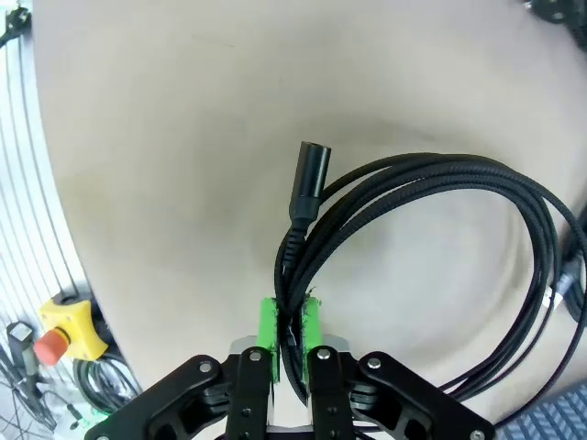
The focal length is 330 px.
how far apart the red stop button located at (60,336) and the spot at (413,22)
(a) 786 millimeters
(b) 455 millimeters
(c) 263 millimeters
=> b
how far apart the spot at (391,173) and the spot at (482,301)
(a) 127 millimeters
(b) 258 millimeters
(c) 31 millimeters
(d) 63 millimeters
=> a
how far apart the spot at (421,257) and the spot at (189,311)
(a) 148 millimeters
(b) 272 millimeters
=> a
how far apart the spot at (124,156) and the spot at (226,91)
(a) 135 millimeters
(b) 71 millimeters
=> b
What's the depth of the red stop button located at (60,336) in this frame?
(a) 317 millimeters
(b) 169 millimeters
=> a
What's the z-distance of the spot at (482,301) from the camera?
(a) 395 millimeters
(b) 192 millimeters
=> b
